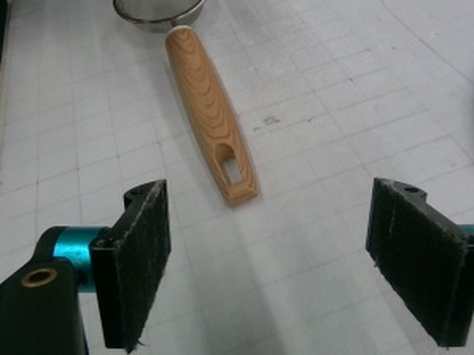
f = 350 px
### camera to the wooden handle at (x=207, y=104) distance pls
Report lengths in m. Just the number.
0.179

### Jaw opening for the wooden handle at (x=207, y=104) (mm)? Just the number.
21

